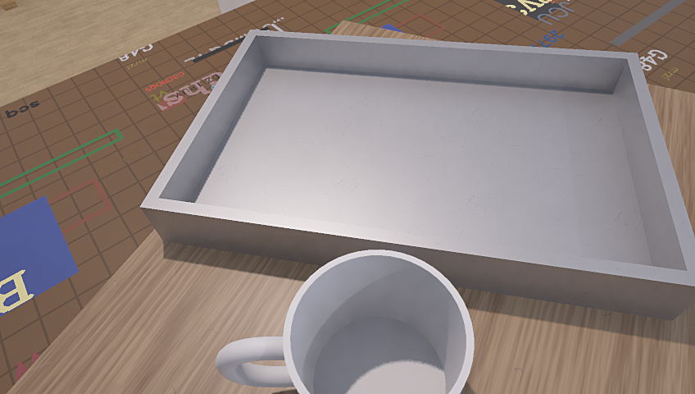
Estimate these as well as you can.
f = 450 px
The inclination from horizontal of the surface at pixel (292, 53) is 90°.
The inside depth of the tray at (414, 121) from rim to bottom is 29 mm.
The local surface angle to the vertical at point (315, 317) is 1°.
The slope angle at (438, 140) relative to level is 0°.
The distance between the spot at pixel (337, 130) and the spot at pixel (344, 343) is 163 mm.
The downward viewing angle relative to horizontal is 51°.
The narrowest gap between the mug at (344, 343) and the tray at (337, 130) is 23 mm.
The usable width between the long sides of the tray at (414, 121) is 179 mm.
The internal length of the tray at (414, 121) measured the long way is 290 mm.
